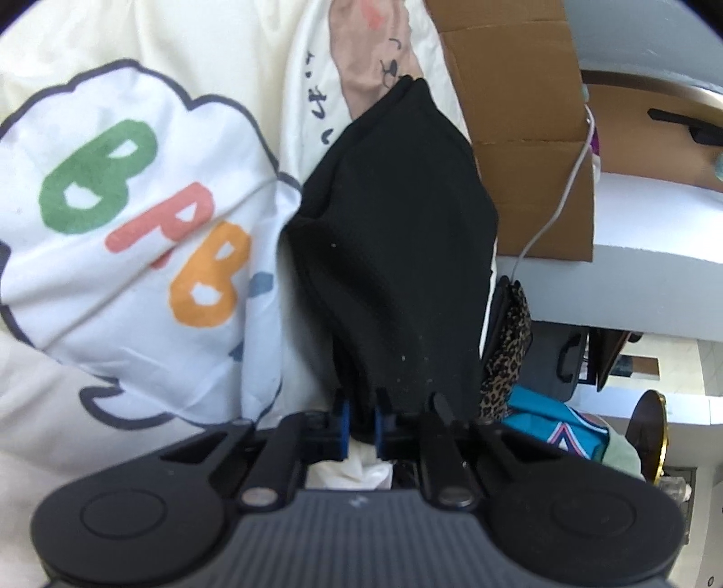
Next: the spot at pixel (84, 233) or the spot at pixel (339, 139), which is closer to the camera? spot at pixel (84, 233)
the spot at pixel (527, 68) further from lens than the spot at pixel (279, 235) Yes
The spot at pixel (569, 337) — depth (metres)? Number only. 0.880
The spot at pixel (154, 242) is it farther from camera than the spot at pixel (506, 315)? No
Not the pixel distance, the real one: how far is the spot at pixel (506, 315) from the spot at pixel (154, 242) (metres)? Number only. 0.581
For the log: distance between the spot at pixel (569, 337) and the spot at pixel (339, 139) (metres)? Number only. 0.989
